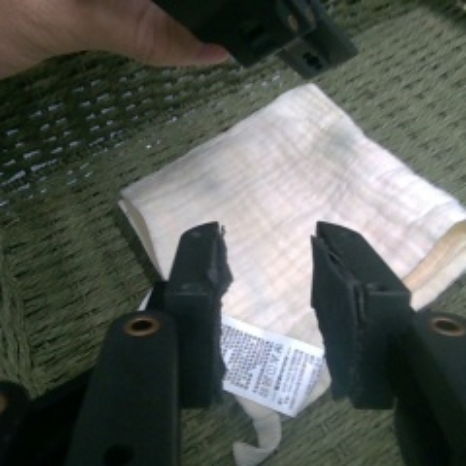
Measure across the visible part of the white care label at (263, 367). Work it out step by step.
Real size ≈ 2.8 cm
Opposite edges: (252, 400), (276, 335)
Size in pixels = √((276 - 252)² + (400 - 335)²) = 69 px
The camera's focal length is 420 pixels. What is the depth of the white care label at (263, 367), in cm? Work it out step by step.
Distance from the camera = focal length × real size / size in pixels = 420 × 2.8 / 69 = 17.0 cm
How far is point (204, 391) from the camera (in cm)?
7.9
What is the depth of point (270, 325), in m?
0.195
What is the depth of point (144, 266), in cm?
23.5
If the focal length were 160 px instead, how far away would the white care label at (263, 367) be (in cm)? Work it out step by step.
Distance from the camera = focal length × real size / size in pixels = 160 × 2.8 / 69 = 6.5 cm
